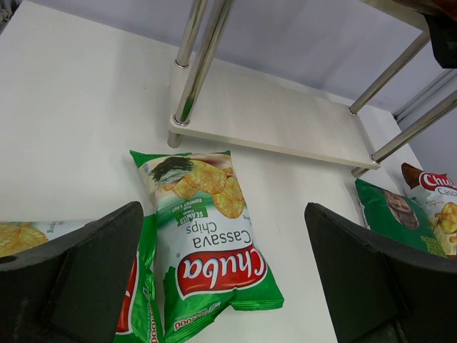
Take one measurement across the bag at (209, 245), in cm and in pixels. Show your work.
Real size ≈ 22.3 cm
Edge pixels: (193, 154), (222, 310)
Size in the image = √((222 − 193)² + (310 − 154)²) = 159 px
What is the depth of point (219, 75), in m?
0.596
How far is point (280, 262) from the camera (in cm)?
47.6
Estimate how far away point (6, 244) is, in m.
0.278
